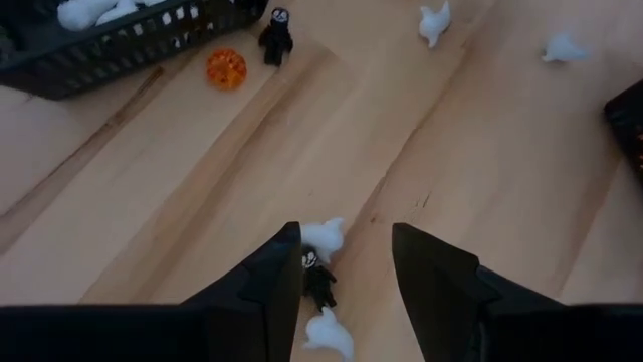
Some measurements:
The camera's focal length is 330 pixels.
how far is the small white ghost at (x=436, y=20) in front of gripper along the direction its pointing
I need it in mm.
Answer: Roughly 151 mm ahead of the tips.
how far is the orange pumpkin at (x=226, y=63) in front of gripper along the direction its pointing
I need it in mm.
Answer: Roughly 105 mm ahead of the tips.
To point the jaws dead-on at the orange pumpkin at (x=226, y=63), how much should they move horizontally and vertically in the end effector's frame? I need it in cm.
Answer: It's 6.8 cm left and 5.6 cm up.
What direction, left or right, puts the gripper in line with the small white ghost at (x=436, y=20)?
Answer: From what I can see, right.
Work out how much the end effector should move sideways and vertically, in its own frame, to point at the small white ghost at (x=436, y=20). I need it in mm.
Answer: Move 67 mm right and 85 mm up.
